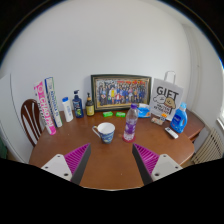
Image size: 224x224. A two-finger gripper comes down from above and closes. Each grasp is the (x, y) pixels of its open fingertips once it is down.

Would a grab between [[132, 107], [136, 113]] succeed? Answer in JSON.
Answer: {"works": true}

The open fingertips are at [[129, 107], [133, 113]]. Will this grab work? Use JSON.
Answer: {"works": true}

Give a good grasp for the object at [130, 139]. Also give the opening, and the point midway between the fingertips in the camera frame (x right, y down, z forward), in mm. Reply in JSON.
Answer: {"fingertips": [[128, 109], [138, 109]], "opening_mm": 58, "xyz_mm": [109, -8, 444]}

